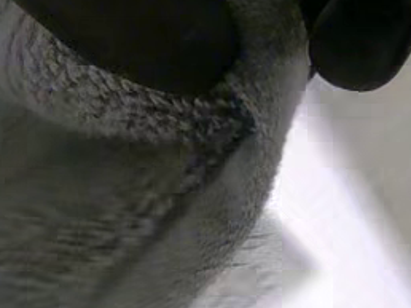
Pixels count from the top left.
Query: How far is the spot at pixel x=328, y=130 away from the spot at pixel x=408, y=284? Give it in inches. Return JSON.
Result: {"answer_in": 6.7}
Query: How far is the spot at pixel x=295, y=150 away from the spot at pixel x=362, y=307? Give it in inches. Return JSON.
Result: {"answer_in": 6.0}
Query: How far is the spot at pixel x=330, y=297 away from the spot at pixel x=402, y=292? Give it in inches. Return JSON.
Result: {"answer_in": 3.8}
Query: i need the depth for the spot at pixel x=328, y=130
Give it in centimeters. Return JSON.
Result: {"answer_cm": 62.6}
